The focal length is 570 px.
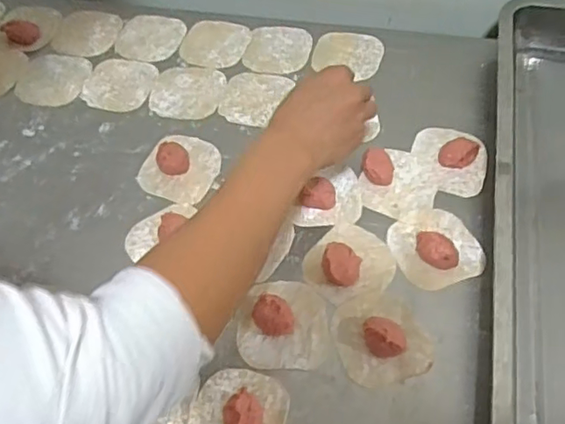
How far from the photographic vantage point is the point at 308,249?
0.544 metres

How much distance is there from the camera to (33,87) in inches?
26.50

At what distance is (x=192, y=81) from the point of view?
66.5cm

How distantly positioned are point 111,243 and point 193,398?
176 millimetres

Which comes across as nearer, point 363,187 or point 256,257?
point 256,257

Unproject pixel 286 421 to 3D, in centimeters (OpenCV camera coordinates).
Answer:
(0.4, 17.0, 46.3)

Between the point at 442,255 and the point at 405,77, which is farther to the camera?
the point at 405,77

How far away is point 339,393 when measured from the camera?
0.471m

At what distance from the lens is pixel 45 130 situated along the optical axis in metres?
0.638

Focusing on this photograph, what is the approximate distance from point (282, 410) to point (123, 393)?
0.205 m

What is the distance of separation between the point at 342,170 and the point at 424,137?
10.1 centimetres

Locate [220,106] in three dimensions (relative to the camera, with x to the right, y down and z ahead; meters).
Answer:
(-0.070, -0.119, 0.650)

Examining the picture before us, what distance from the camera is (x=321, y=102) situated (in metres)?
0.471

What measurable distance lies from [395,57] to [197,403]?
0.453m

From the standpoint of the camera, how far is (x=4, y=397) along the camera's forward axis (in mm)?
246

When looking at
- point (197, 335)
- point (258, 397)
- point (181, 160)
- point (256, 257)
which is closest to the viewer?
point (197, 335)

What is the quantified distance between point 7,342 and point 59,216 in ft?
1.136

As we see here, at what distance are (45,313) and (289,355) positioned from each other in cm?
25.7

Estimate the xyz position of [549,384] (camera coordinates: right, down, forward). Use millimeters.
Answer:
(221, 143, 470)

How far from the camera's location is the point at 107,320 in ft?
0.972

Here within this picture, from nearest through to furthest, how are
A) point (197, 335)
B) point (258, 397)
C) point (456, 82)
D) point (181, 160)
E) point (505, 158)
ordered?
point (197, 335) → point (258, 397) → point (505, 158) → point (181, 160) → point (456, 82)

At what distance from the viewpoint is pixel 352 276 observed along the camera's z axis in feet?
1.695

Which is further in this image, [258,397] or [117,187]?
[117,187]
